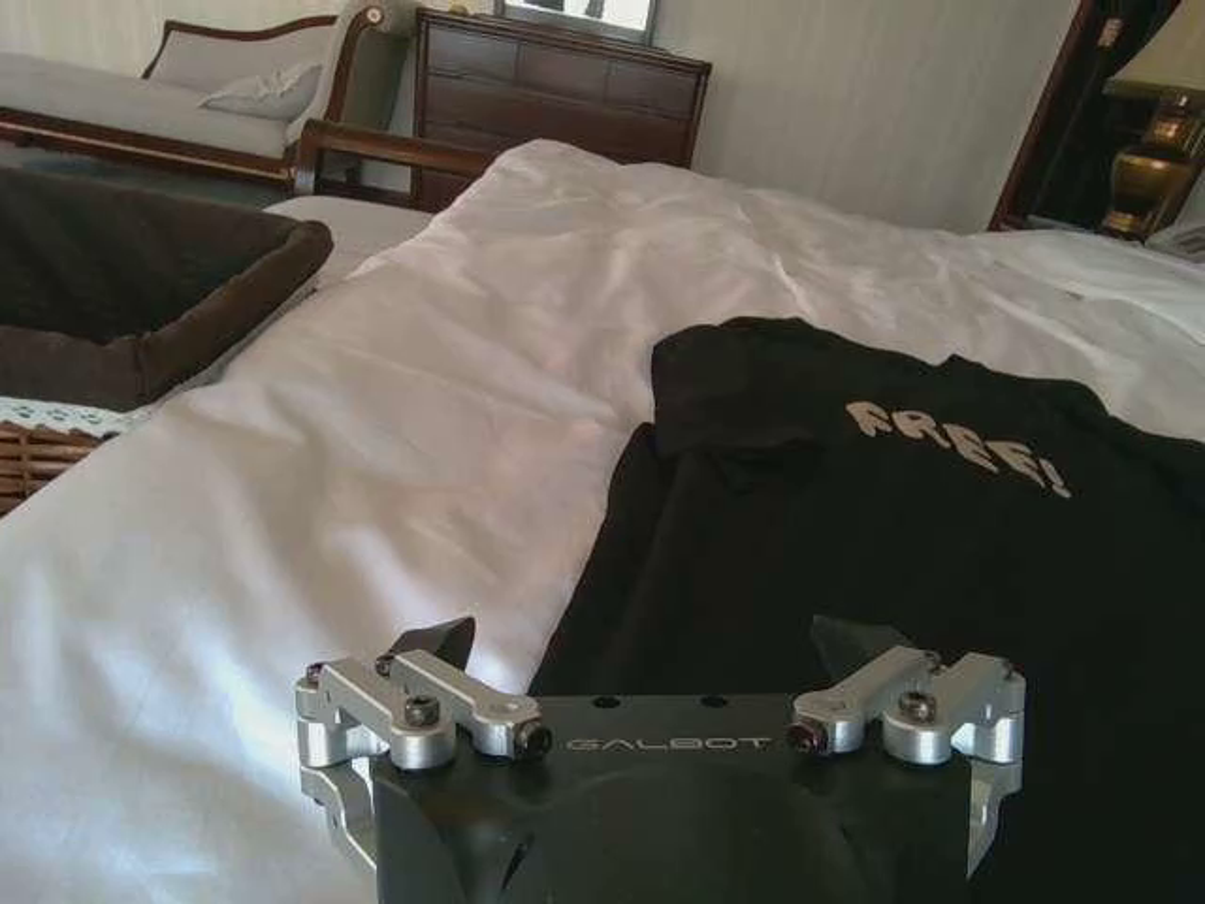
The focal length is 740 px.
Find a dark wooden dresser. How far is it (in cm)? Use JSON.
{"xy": [499, 83], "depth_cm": 283.7}
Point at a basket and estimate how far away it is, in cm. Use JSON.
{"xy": [34, 456], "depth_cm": 38.7}
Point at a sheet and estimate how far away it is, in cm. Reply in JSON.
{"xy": [400, 462], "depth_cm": 36.9}
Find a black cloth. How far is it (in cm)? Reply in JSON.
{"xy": [968, 507], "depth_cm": 44.4}
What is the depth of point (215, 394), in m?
0.366
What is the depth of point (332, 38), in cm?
255.2
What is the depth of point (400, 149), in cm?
163.8
